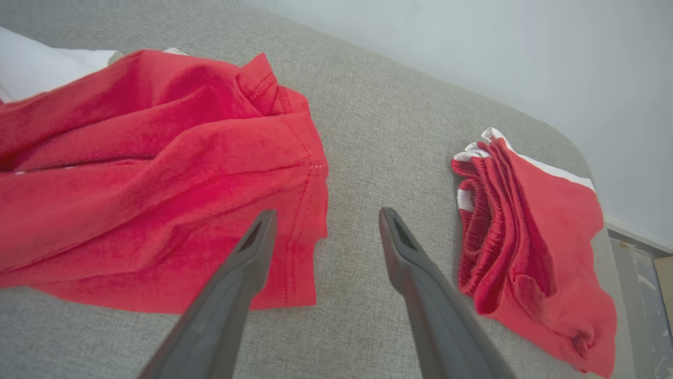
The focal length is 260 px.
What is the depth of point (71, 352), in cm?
12.8
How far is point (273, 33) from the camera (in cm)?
25.5
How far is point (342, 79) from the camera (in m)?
0.25
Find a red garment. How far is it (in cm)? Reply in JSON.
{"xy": [171, 208], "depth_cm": 14.0}
